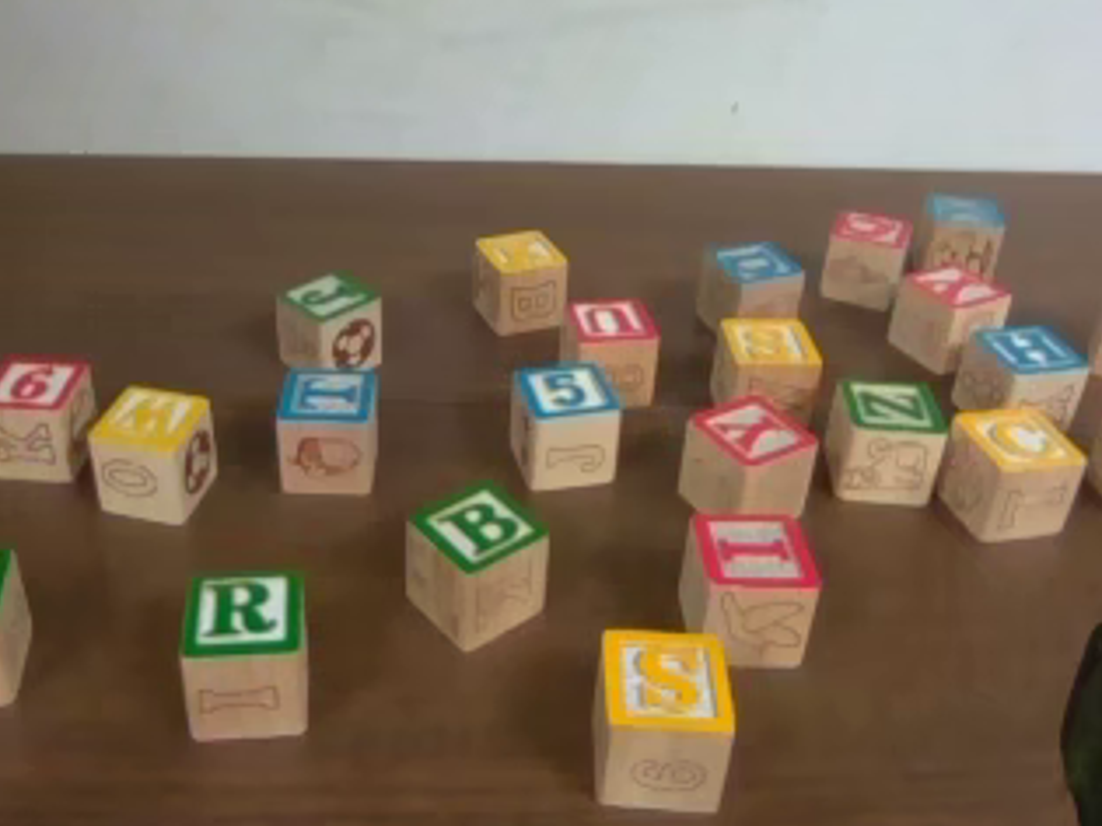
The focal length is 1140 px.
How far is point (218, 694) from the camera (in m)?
0.287
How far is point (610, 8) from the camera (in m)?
0.585
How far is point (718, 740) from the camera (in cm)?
26.4
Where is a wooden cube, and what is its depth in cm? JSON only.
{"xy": [666, 691], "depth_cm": 27.1}
